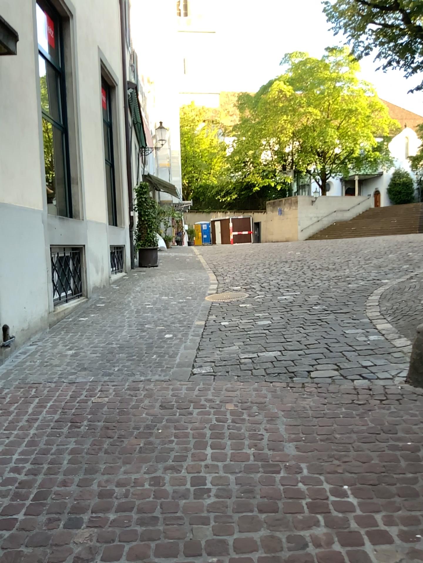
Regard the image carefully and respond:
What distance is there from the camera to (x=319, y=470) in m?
2.40

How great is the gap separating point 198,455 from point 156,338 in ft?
7.84

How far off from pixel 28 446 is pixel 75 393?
78 centimetres

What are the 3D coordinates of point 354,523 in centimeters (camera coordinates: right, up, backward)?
(62, -106, -200)

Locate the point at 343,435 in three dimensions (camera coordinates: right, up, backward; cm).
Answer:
(79, -95, -276)

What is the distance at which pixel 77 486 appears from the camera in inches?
93.0

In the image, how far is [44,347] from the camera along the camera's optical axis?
4.64m

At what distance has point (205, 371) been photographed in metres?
4.05

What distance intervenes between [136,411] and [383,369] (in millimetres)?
2099

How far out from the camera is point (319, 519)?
6.68 feet

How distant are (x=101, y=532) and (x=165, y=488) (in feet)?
1.28

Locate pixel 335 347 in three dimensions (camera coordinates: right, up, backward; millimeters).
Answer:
(1181, -687, -4434)

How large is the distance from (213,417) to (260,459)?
605 mm

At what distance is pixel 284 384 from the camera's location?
3633 mm

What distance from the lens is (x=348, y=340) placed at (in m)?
4.56

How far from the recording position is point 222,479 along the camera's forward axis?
2.36m

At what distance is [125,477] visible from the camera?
2.42 metres
